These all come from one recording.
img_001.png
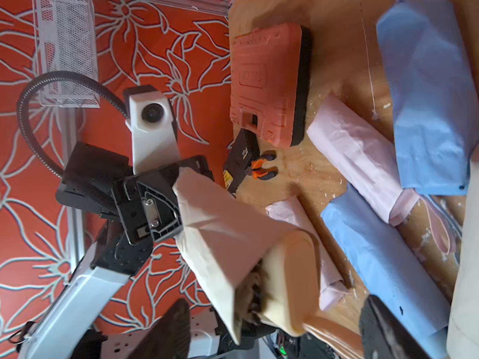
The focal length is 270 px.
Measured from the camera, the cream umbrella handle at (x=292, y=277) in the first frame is 135 millimeters away.
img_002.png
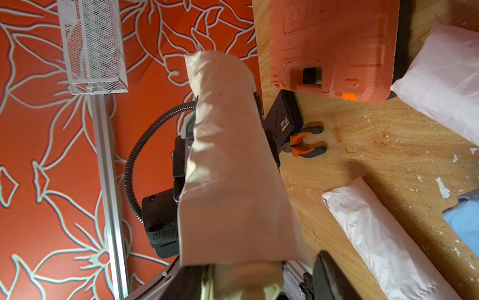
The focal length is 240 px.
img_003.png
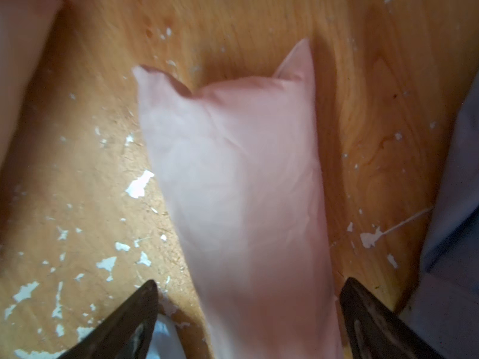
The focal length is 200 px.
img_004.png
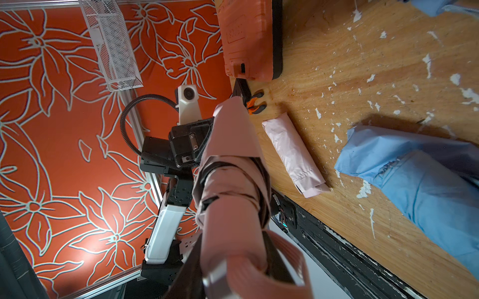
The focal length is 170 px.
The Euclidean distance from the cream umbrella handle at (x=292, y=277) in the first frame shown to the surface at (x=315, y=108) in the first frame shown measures 348 millimeters.
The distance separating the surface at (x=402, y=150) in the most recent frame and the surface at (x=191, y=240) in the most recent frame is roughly 494 millimeters.
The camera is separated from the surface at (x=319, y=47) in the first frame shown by 403 millimeters.
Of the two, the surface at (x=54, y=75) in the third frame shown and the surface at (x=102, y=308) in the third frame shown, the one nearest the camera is the surface at (x=54, y=75) in the third frame shown.
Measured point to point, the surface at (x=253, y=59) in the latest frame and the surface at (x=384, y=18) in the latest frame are 236 millimeters apart.
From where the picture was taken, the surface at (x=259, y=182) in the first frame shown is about 679 millimeters away.
